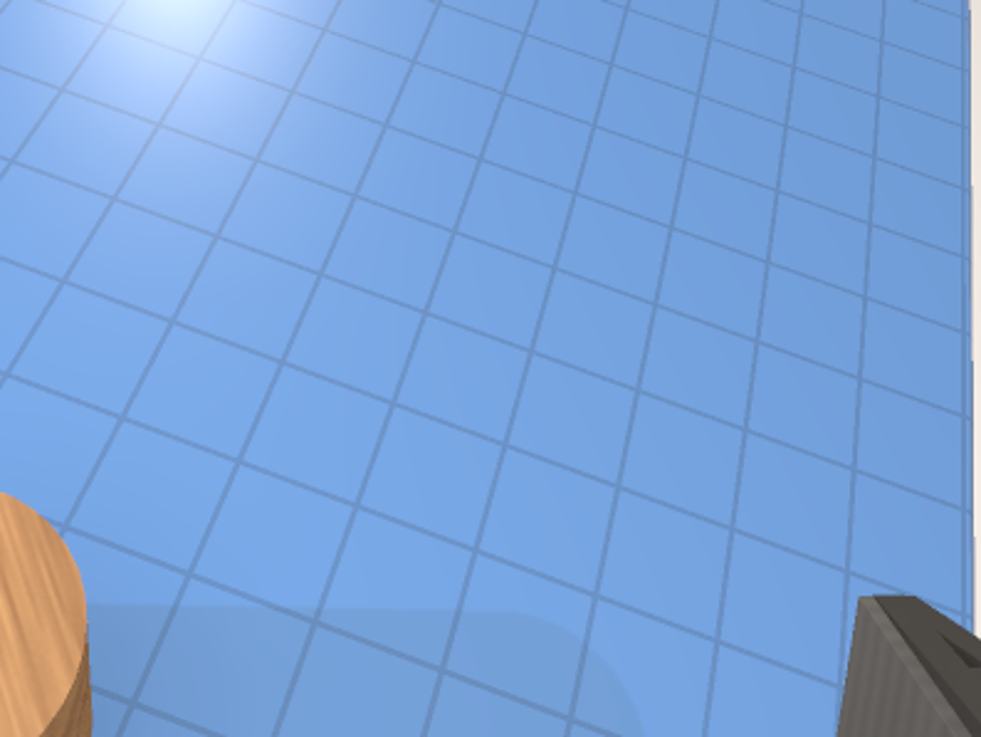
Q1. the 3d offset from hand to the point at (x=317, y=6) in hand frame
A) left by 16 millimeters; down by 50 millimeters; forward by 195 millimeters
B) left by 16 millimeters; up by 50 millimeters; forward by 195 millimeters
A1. B

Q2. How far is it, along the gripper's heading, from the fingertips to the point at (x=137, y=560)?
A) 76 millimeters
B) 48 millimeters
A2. A

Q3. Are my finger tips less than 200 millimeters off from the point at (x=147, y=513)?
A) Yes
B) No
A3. A

